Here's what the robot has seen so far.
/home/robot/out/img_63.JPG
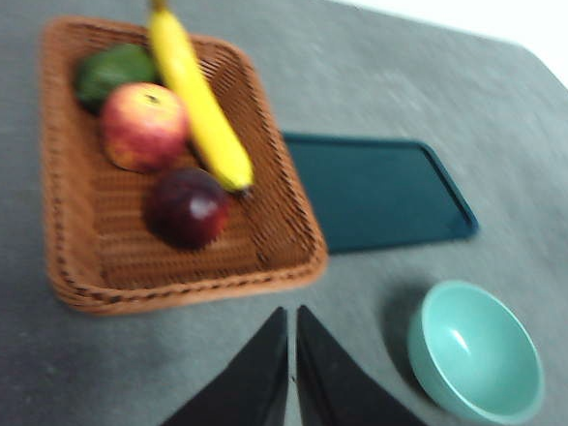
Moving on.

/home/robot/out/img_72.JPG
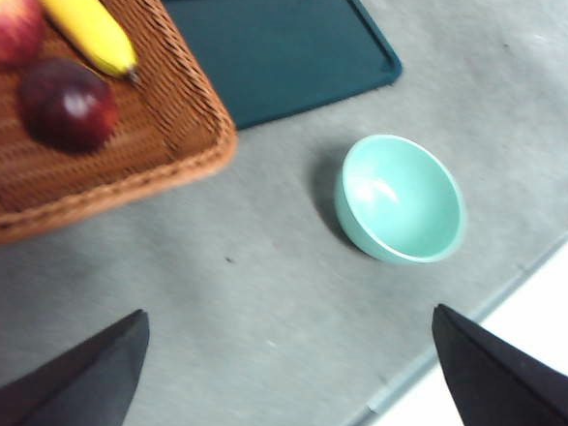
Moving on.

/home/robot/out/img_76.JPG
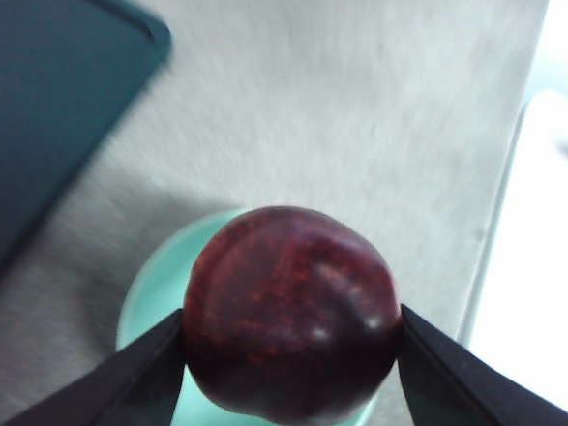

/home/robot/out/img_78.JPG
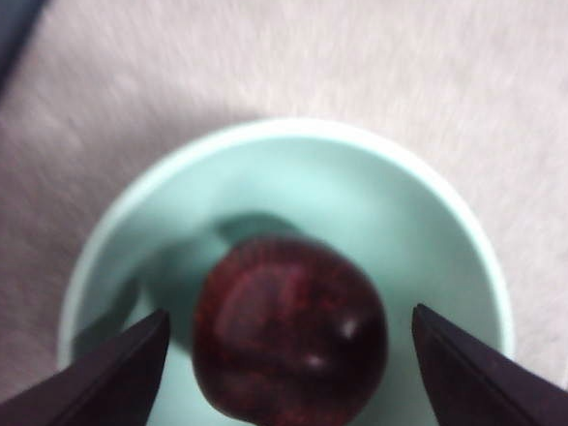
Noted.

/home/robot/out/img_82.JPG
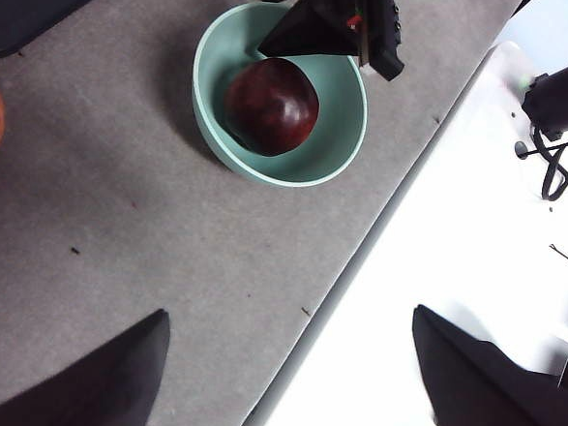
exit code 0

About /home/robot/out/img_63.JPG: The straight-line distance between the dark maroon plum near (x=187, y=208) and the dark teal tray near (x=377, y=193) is 26.7 cm.
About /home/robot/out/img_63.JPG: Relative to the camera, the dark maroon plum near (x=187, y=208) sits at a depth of 32.5 cm.
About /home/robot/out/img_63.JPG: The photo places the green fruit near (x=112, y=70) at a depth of 38.2 cm.
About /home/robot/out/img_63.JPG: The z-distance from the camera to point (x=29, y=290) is 31.4 cm.
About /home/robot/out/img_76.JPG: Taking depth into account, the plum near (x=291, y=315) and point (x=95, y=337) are 17.1 cm apart.
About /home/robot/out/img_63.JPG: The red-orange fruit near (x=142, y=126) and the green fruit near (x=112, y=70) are 7.5 cm apart.
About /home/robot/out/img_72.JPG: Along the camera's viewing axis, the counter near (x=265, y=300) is 35.5 cm out.
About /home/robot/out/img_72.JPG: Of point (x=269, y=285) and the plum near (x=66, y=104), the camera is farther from point (x=269, y=285).
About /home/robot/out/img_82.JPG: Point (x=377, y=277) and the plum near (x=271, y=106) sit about 16.5 cm from each other.
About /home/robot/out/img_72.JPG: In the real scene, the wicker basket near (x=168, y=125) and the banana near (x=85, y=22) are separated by 9.5 cm, point to point.
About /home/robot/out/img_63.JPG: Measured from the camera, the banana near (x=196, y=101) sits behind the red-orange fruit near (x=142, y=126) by 6.0 cm.
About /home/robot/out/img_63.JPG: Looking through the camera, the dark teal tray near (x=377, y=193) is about 51.8 cm away.
